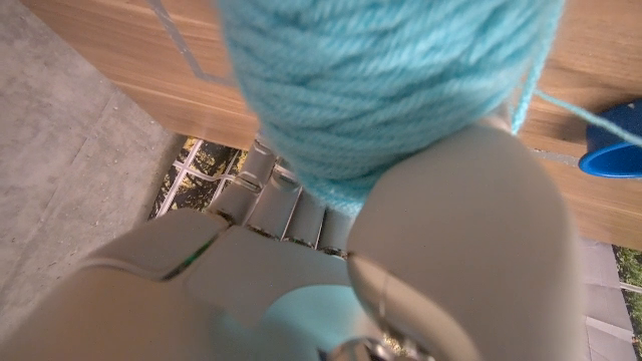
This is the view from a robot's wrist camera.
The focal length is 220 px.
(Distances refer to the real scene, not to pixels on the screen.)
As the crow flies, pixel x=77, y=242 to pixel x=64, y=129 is 8 inches.
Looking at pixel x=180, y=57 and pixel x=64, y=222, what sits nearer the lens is pixel x=180, y=57.
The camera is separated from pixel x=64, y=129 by 15 inches.
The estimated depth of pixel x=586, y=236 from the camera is 22 inches.
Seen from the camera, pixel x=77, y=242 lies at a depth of 17 inches.
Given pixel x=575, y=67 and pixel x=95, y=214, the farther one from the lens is pixel x=95, y=214.
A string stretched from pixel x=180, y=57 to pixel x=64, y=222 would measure 14 inches.
